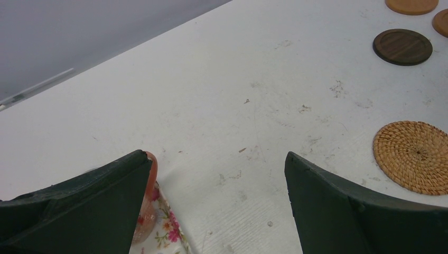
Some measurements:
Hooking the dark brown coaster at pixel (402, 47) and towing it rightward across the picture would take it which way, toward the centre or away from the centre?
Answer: away from the centre
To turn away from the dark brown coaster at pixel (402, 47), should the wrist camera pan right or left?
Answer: left
